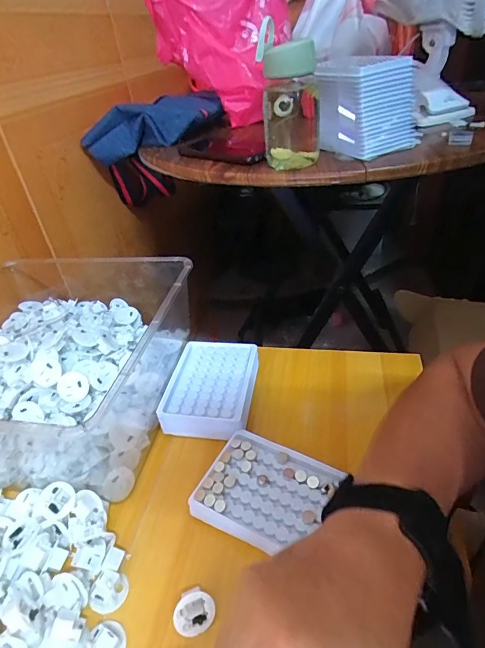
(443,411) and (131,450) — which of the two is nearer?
(443,411)

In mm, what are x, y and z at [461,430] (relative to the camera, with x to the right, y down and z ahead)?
(160, 77, 288)

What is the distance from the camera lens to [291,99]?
1.634 feet

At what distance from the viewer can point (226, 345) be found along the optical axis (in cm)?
53.5

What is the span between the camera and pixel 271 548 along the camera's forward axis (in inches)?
13.43

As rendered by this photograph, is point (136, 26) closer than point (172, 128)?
No

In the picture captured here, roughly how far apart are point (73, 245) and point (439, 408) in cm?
66.0

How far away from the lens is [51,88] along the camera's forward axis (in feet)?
2.12

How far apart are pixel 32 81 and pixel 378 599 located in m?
0.76

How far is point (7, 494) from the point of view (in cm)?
42.6

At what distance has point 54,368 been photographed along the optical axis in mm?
441

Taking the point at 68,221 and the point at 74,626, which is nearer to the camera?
the point at 74,626

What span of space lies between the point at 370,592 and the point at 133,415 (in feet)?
1.03

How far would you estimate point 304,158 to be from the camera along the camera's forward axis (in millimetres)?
545

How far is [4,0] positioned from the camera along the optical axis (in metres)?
0.53

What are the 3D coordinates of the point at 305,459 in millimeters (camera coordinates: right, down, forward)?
(64, 138, 403)

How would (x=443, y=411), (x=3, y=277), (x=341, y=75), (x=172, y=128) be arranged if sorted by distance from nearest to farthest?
(x=443, y=411) → (x=341, y=75) → (x=3, y=277) → (x=172, y=128)

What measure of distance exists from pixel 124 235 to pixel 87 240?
147 mm

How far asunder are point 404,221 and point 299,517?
1.29 m

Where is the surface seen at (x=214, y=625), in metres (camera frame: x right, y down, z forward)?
(-0.023, 0.243, 0.319)

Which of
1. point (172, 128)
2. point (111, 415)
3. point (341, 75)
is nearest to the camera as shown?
point (111, 415)

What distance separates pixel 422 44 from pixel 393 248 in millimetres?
991

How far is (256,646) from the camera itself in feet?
0.54
